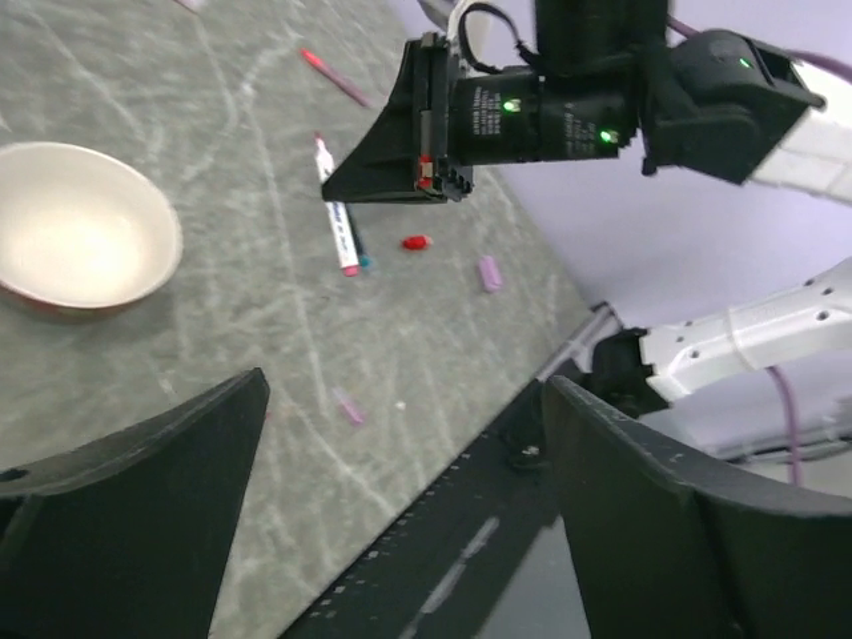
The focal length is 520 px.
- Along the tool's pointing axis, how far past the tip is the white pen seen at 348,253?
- 30.5cm more.
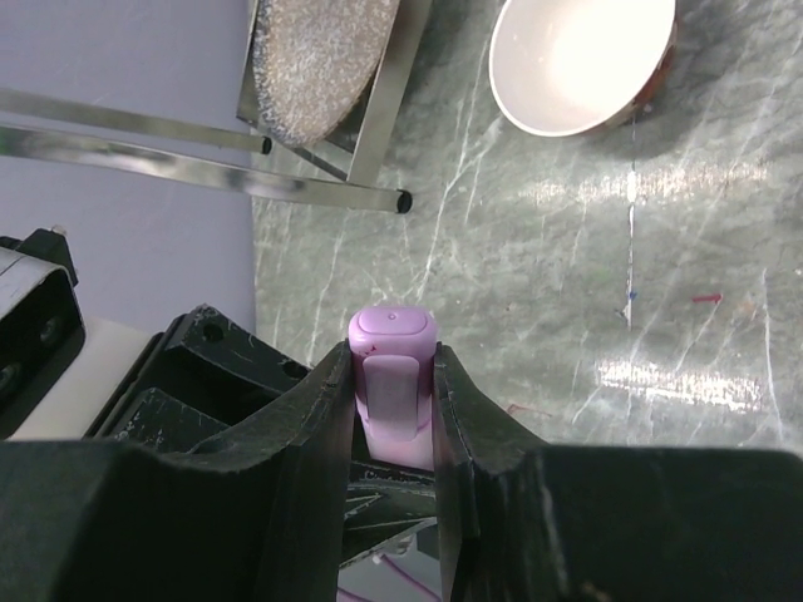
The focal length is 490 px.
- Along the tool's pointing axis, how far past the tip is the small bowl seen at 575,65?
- 26.4cm more.
